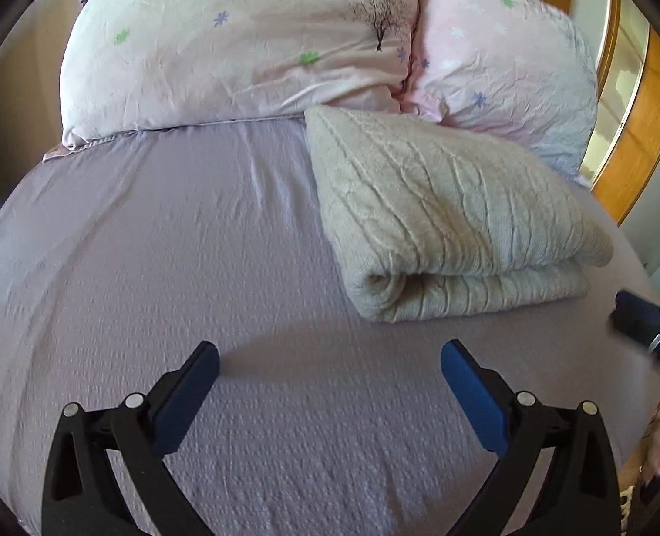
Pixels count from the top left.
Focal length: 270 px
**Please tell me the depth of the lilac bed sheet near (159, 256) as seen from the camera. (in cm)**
About 13.4 cm.

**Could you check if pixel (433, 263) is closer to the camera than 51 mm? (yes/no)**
No.

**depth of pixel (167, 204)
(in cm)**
Estimated at 16.1 cm.

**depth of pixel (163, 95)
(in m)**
That's 0.204 m.

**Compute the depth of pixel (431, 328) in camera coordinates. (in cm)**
Approximately 12.8 cm.

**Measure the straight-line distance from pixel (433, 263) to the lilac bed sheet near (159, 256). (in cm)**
Somewhere around 14.5 cm.

